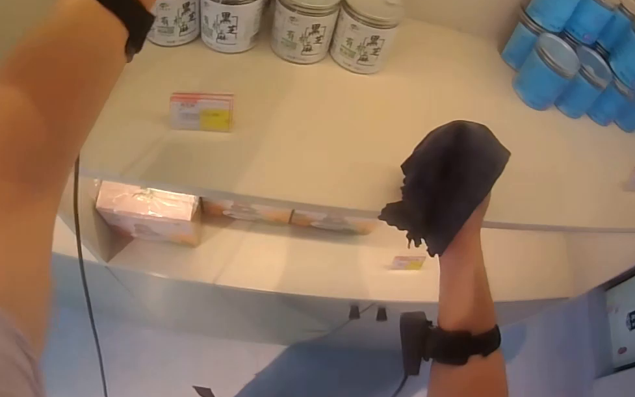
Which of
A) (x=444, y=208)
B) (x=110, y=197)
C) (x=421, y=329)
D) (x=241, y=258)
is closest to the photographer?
(x=444, y=208)

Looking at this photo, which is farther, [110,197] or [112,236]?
[112,236]

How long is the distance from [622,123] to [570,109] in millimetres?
146

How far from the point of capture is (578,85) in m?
0.531

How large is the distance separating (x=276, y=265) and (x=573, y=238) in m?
0.743

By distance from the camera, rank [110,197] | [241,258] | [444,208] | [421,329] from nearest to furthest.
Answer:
1. [444,208]
2. [421,329]
3. [110,197]
4. [241,258]

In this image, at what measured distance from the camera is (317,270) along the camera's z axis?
78.8 cm

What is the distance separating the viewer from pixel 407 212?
15.82 inches

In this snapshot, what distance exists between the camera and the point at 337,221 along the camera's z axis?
76.7cm

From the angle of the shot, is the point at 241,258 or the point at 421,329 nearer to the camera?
the point at 421,329

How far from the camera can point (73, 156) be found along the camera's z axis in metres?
0.229

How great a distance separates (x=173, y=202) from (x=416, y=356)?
43.9 cm

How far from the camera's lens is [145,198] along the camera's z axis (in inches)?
24.29

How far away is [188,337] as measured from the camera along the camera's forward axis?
1265 millimetres

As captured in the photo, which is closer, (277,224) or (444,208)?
(444,208)

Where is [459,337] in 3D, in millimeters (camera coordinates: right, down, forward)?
(146, 145, 378)

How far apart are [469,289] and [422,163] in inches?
5.45

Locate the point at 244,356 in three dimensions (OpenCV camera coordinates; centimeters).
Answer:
(-25.9, 59.1, 138.8)

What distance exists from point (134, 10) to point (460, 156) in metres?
0.311

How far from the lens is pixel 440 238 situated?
0.372 metres

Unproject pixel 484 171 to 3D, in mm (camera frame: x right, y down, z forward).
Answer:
(159, -22, 356)

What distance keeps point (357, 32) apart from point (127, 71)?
0.986 feet

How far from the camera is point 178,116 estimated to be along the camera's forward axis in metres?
0.419
